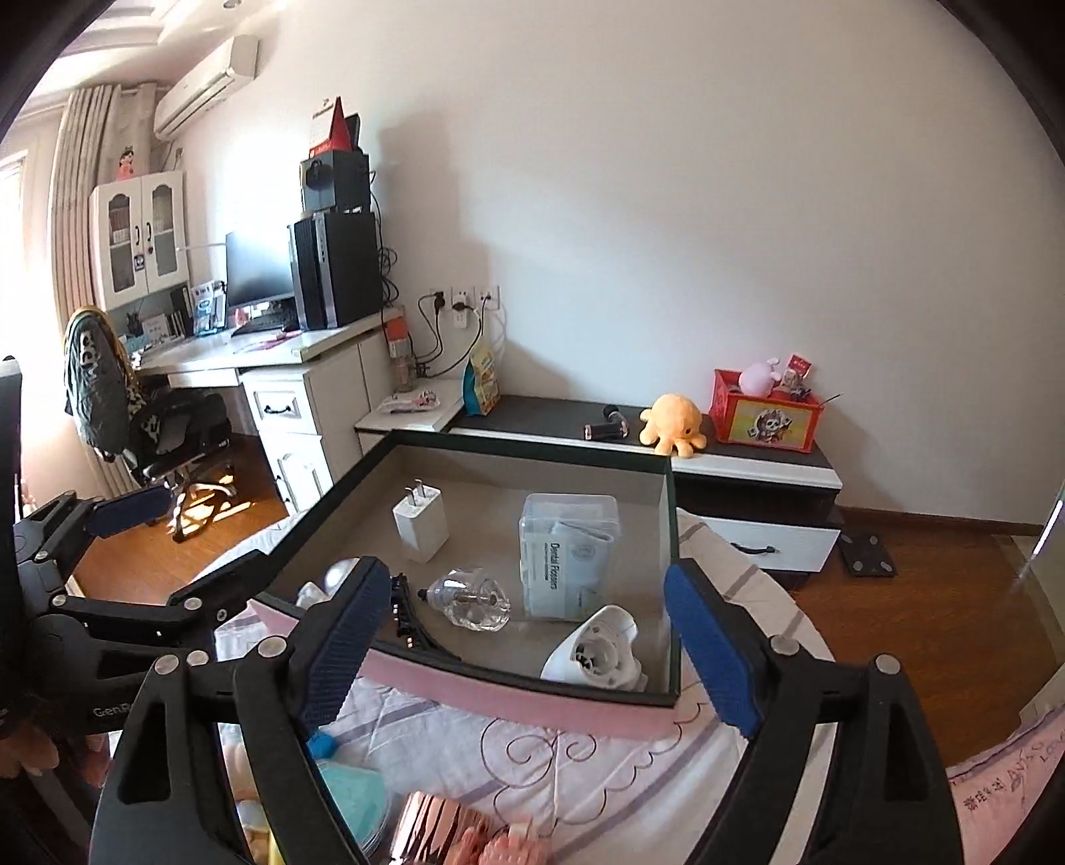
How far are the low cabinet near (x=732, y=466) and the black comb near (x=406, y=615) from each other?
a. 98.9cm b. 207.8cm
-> a.
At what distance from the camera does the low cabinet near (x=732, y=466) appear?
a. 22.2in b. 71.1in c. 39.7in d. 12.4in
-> c.
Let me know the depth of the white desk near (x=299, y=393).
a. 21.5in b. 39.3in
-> b.
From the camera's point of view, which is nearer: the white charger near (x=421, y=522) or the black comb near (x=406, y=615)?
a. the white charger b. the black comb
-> b.
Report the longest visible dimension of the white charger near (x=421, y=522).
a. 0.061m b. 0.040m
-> a.
